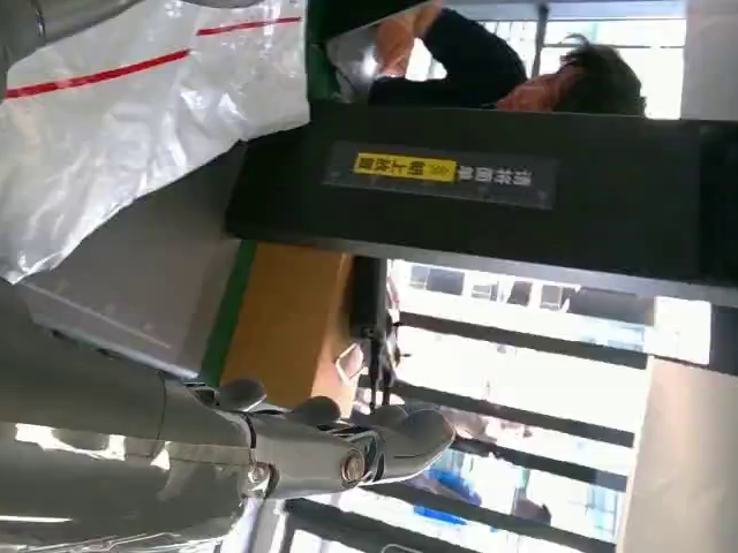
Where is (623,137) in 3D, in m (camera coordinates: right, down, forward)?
(0.205, -0.113, 0.425)

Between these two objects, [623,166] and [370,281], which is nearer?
[623,166]

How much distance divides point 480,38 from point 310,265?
71.9 centimetres

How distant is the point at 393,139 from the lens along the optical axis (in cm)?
47.0

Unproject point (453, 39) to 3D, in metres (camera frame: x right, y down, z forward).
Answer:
(0.174, -0.494, 1.059)

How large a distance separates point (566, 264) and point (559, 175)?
3.07 inches

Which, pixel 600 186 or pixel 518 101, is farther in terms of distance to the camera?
pixel 518 101

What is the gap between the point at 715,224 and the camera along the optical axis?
0.39 meters

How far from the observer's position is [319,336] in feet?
1.91

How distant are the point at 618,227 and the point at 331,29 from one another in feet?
1.62

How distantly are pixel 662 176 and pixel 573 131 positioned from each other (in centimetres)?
7.6

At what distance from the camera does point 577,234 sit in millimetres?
406

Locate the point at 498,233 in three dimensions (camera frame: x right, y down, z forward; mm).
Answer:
(105, -35, 420)

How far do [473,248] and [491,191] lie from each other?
0.173ft

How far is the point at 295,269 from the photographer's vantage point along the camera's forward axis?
0.61 meters

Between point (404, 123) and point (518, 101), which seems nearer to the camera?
point (404, 123)

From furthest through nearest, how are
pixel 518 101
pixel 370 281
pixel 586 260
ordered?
pixel 518 101
pixel 370 281
pixel 586 260

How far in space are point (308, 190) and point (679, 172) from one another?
30.4cm

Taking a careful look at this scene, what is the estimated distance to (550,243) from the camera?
0.41 metres

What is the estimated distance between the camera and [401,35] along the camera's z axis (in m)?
0.99

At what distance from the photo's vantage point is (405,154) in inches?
18.21

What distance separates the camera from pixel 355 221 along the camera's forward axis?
45.1cm

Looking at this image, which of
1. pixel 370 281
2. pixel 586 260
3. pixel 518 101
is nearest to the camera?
pixel 586 260
